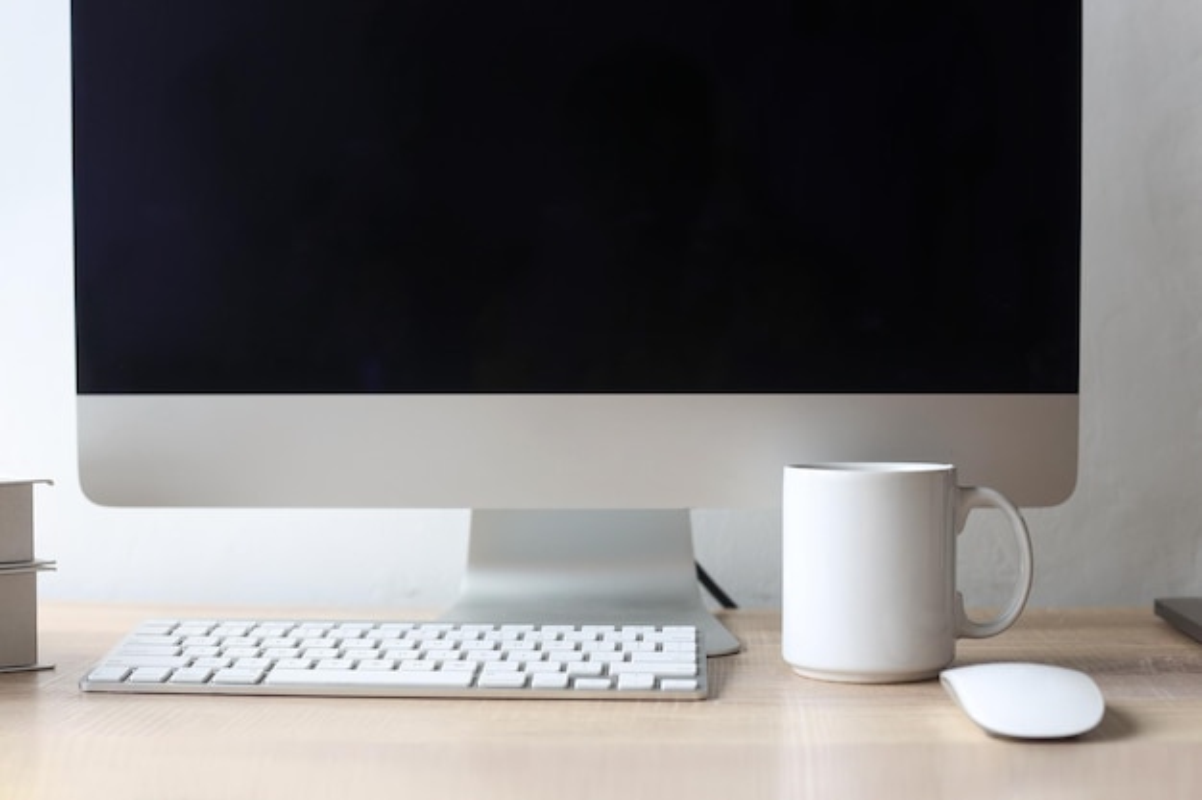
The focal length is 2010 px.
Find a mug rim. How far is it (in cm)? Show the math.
Pixel: (872, 467)
Endpoints: (786, 467), (955, 467)
Size in pixels = 955 − 786 = 169 px
True size ≈ 8.6 cm
Distance = focal length × true size ÷ size in pixels = 2010 × 8.6 ÷ 169 = 102.3 cm
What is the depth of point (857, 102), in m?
1.042
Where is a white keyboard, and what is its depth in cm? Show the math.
Pixel: (404, 660)
Endpoints: (104, 660), (703, 660)
Size in pixels = 703 − 104 = 599 px
True size ≈ 27.8 cm
Distance = focal length × true size ÷ size in pixels = 2010 × 27.8 ÷ 599 = 93.3 cm
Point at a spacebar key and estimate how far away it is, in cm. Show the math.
Pixel: (369, 680)
Endpoints: (264, 680), (471, 680)
Size in pixels = 471 − 264 = 207 px
True size ≈ 9.3 cm
Distance = focal length × true size ÷ size in pixels = 2010 × 9.3 ÷ 207 = 90.3 cm
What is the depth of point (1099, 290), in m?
1.276
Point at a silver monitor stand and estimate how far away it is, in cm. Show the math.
Pixel: (586, 570)
Endpoints: (467, 559), (697, 586)
Size in pixels = √((697 − 467)² + (586 − 559)²) = 232 px
True size ≈ 12.8 cm
Distance = focal length × true size ÷ size in pixels = 2010 × 12.8 ÷ 232 = 110.9 cm
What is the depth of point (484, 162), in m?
1.048
